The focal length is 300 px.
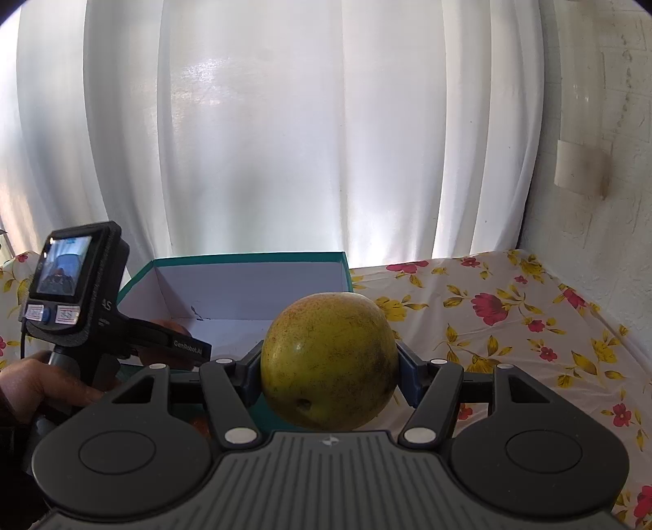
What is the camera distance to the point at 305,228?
534 mm

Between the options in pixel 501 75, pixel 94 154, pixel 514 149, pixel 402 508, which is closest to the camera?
pixel 402 508

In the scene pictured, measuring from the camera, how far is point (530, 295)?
0.473 m

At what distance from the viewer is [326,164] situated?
0.476m

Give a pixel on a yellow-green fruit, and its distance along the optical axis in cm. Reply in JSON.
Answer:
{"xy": [329, 363], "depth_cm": 9.5}

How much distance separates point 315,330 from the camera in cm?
9.9

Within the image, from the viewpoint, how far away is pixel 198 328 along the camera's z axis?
0.429m

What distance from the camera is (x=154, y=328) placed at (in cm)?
18.4

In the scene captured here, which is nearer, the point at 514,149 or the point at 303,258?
the point at 303,258

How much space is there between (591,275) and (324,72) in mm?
591

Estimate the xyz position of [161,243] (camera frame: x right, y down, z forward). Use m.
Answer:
(-0.312, -0.058, 0.498)

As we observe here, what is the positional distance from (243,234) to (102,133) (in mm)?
317

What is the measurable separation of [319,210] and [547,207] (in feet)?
1.566

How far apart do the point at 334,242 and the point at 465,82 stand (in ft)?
1.253

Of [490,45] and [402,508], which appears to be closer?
[402,508]

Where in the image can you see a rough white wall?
(626, 251)

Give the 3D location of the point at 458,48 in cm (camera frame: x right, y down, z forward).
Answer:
(21.5, -38.0, 37.1)

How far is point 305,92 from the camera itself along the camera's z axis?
1.338 feet

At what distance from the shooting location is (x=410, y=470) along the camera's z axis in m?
0.046

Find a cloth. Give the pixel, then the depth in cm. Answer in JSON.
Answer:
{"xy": [509, 326], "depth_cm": 40.7}
